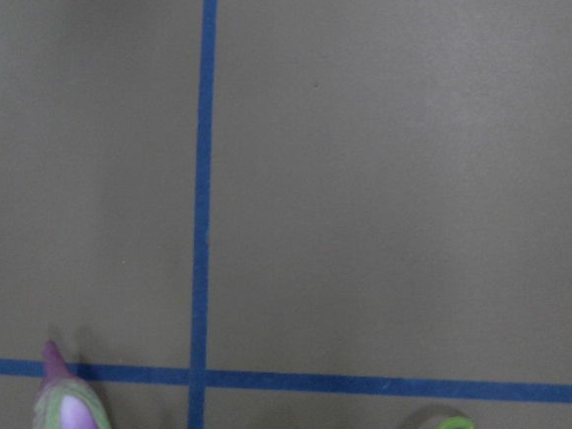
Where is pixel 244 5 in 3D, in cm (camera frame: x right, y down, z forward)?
(-2.9, -14.8, 32.3)

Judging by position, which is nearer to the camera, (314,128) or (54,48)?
(314,128)

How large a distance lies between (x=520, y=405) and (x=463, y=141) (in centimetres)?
15.5

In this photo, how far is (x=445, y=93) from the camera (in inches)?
11.24

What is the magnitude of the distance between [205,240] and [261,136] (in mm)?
76

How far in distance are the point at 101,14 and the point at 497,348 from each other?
1.149ft

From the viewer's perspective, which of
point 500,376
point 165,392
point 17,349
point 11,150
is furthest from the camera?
point 11,150

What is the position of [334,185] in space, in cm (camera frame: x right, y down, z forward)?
(3.0, -1.8, 28.4)

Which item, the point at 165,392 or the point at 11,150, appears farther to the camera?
the point at 11,150

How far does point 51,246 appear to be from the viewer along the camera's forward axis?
0.304 metres

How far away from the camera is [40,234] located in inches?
12.08

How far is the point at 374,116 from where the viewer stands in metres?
0.289

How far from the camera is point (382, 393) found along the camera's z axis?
0.262 m

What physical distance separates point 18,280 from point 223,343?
0.146 metres

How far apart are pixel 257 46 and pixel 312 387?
22.5cm

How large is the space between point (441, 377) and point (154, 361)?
0.171 metres

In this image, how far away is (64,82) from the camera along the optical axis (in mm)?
330

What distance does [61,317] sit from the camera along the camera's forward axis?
0.295 meters

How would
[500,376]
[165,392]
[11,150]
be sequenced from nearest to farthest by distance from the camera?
[500,376], [165,392], [11,150]

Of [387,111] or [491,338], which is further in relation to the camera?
[387,111]

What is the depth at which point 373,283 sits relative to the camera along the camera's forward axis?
27.1 cm

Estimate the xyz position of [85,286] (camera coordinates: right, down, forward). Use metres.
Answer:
(-0.130, 0.047, 0.296)

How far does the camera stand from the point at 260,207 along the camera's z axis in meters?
0.288
